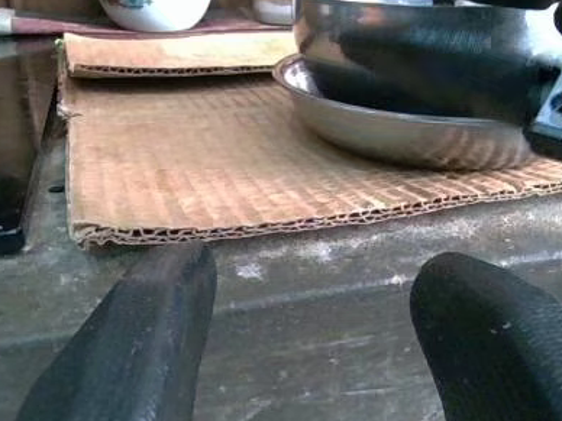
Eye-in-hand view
- Could you estimate how far the spot at (76, 274) is from the camera in centimeters? Leave out the unit.
= 17.7
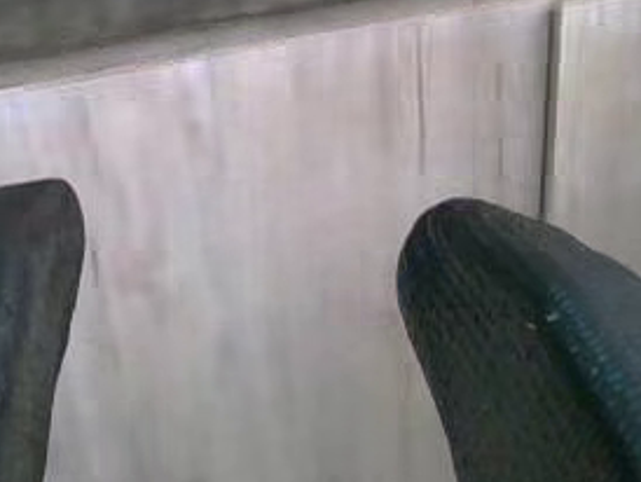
- Could you estimate how far the spot at (462, 73) is from the camera in centimeters? Leave out the unit.
= 54.5
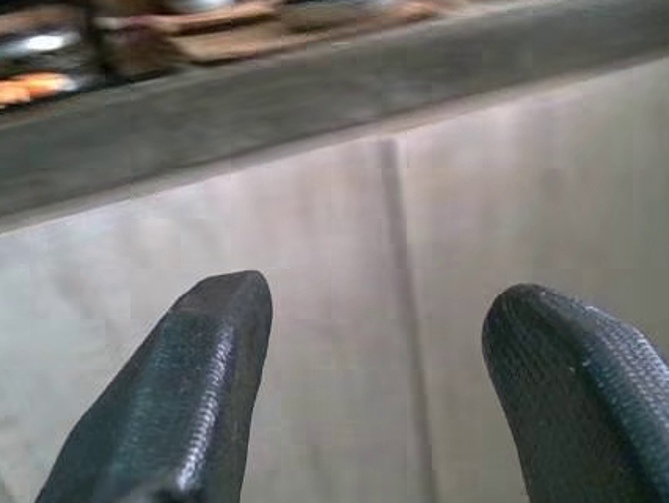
- Could you estimate how far the spot at (526, 110) is from the camera in centimeters? Leave out the unit.
= 69.2
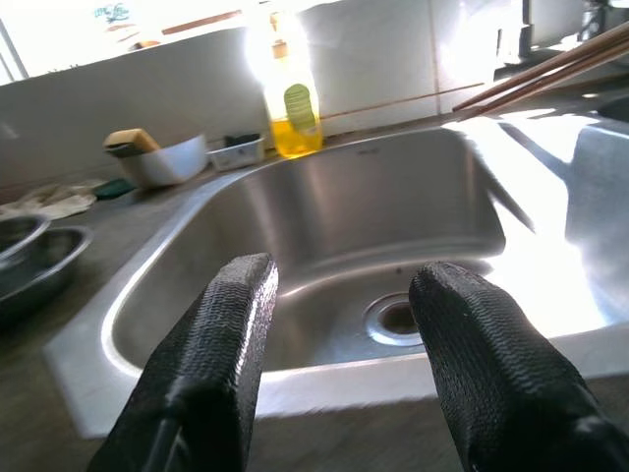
- Could you estimate how far the spot at (605, 383) is from the camera in centimeters? Leave out the unit.
= 13.6
